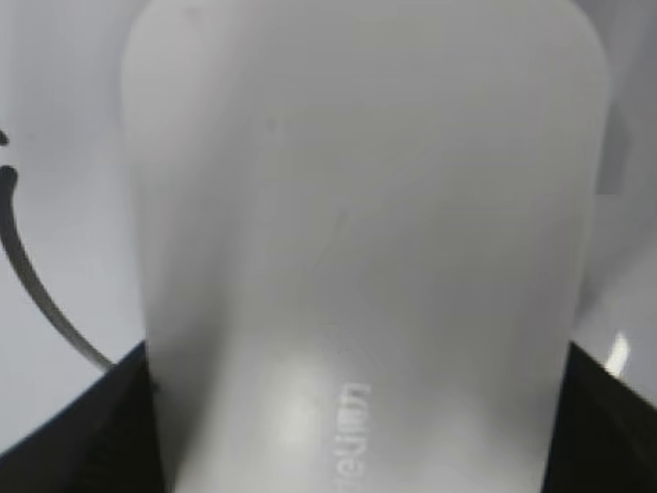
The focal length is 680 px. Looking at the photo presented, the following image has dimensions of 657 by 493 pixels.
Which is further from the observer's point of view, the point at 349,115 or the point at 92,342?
the point at 92,342

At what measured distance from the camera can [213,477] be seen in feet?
0.36

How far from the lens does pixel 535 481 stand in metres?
0.11

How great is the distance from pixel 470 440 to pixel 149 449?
0.159 ft

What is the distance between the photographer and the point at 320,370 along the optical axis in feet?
0.33

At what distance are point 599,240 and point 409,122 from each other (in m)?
0.05

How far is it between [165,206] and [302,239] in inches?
0.74

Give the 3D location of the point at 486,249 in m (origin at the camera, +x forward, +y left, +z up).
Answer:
(0.092, -0.022, 0.000)

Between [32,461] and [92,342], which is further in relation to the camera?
[92,342]

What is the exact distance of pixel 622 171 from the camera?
0.11m

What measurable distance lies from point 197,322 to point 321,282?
0.02 metres

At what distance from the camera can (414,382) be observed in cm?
10.2

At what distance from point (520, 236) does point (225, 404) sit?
51 millimetres

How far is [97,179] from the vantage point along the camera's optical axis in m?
0.12

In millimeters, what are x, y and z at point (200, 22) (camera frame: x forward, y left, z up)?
(83, 15, 27)

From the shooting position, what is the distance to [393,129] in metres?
0.09

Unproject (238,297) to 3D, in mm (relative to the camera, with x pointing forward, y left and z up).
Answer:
(98, 13, -7)

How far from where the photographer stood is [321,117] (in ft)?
0.28

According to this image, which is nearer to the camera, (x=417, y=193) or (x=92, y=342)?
(x=417, y=193)

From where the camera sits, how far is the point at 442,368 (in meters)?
0.10

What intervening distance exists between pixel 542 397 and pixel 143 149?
0.07 metres
